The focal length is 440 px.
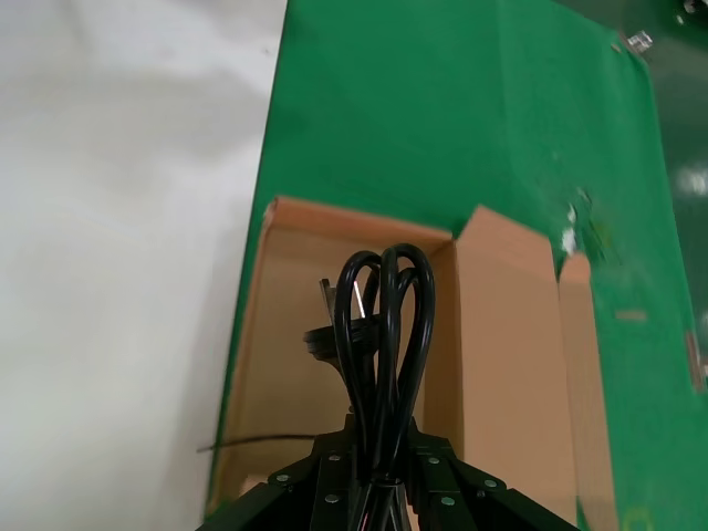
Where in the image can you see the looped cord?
[382,333]

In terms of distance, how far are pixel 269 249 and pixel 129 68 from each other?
0.222m

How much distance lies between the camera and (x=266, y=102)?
45.5cm

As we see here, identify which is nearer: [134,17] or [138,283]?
[138,283]

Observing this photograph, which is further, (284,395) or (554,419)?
(554,419)

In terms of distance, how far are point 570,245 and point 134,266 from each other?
48.9 cm

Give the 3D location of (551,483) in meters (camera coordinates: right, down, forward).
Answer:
(0.191, 0.211, 0.419)

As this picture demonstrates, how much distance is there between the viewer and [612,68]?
688 mm

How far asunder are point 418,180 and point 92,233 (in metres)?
0.327

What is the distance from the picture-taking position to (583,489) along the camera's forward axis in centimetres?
44.1

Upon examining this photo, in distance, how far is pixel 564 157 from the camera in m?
0.586

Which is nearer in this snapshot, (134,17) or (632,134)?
(134,17)

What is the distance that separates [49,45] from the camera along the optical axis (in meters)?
0.390

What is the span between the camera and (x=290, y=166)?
442 mm

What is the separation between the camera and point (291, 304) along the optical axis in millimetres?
399

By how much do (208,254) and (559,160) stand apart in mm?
468

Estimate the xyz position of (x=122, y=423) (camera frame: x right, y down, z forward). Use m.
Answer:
(-0.175, 0.116, 0.322)

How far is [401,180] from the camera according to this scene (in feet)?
1.587
